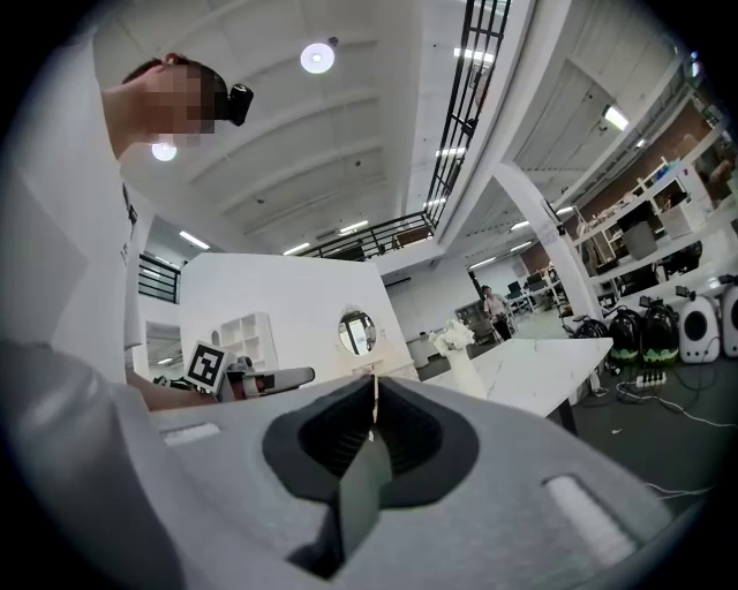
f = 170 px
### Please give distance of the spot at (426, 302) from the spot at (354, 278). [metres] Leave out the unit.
3.12

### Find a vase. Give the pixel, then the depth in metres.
(468, 371), 0.49 m

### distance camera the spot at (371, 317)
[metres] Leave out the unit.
2.23

